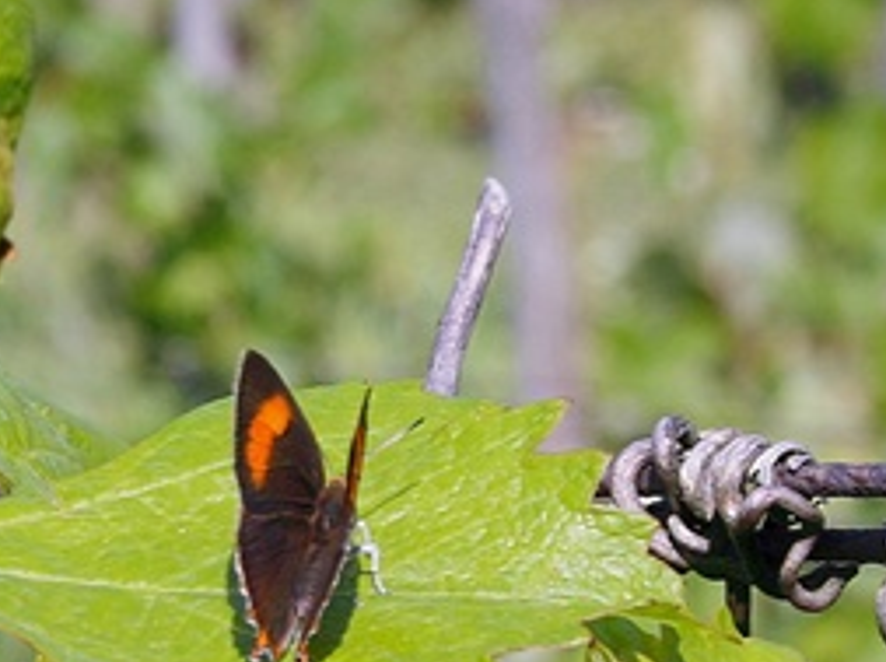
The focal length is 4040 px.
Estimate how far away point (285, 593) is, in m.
0.34
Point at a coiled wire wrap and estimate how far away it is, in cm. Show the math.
Position in the image: (730, 513)
Edge pixels: (628, 446), (842, 590)
Span in pixels = √((842 − 628)² + (590 − 446)²) = 258 px
Real span ≈ 2.4 cm
Distance from the camera = focal length × real span / span in pixels = 4040 × 2.4 / 258 = 37.6 cm
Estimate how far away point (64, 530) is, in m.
0.36
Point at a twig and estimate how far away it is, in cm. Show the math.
Position in the image: (467, 288)
Edge pixels: (439, 394), (499, 183)
Span in pixels = √((499 − 439)² + (394 − 183)²) = 219 px
Real span ≈ 2.1 cm
Distance from the camera = focal length × real span / span in pixels = 4040 × 2.1 / 219 = 38.7 cm
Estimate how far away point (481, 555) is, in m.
0.35
